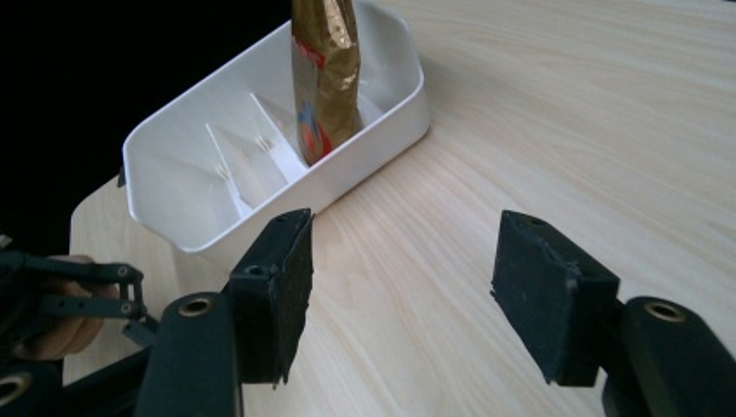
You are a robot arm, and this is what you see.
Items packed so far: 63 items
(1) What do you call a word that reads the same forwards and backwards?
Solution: A palindrome
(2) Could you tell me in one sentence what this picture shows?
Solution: A black two-fingered gripper is open over a light wood-grain table, near a white divided container with a shiny gold-brown packet standing in it.
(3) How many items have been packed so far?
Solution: 63 items
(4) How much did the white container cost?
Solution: The photo can't tell me that.
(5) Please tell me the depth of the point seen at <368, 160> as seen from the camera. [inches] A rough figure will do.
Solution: 12 inches.
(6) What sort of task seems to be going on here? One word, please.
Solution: Sorting
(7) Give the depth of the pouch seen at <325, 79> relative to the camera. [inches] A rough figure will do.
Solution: 10 inches.
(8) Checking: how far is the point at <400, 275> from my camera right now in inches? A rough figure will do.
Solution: 10 inches.
